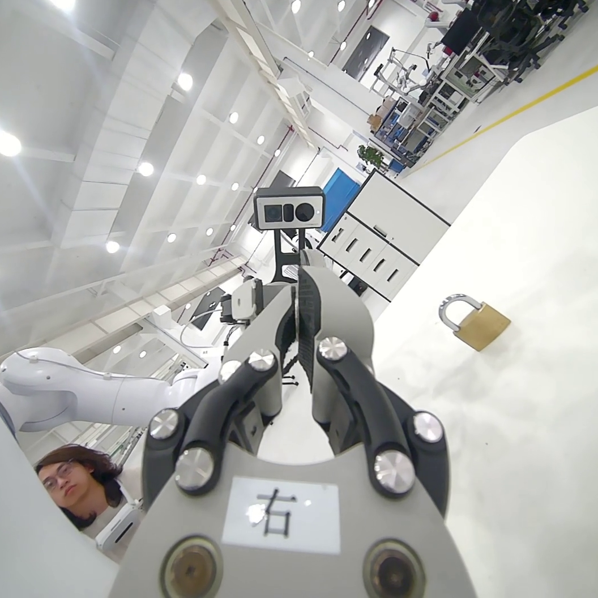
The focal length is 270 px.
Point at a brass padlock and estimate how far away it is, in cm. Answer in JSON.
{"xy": [483, 324], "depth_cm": 26.1}
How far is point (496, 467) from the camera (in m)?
0.185
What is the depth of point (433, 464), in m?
0.061
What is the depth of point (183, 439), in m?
0.068
